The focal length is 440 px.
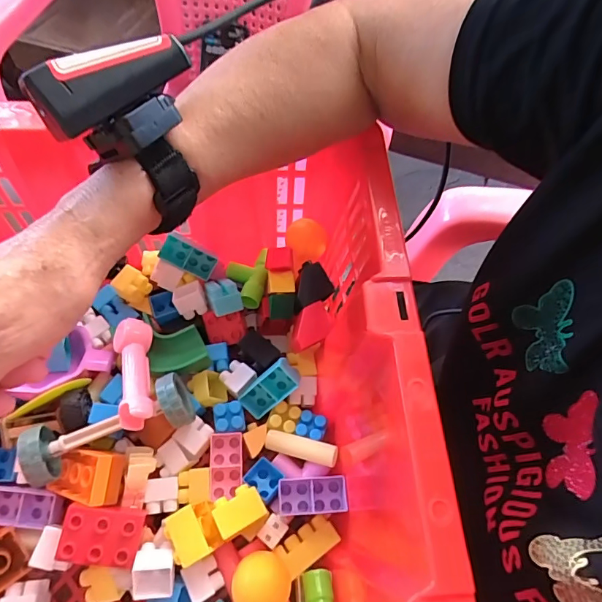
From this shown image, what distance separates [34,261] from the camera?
0.633 ft

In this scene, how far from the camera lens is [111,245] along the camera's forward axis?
21.4 centimetres

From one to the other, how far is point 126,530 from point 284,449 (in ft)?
0.388

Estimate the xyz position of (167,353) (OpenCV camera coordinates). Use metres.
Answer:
(-0.108, 0.043, 0.353)

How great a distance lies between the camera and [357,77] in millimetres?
261

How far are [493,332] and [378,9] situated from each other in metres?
0.211

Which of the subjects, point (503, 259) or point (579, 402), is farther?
point (503, 259)

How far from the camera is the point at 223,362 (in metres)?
0.359

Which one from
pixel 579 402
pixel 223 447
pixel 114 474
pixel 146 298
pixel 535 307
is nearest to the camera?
pixel 579 402

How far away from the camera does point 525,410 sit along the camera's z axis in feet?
0.863

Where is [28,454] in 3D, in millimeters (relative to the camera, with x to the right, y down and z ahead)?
(-176, 99, 283)

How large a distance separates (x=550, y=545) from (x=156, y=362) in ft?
0.919

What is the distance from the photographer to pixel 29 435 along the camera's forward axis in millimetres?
296

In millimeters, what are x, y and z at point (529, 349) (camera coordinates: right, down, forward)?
(140, 30, 268)

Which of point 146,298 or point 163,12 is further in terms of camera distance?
point 163,12

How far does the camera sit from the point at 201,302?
0.369 meters

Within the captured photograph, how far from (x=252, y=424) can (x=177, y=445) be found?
58 mm

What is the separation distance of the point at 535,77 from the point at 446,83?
4.9cm

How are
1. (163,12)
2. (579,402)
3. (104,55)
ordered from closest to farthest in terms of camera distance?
(104,55) → (579,402) → (163,12)

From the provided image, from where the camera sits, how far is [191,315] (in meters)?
0.373

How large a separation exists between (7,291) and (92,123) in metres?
0.081

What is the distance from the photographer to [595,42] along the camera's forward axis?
0.194 meters

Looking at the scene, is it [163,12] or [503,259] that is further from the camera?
[163,12]
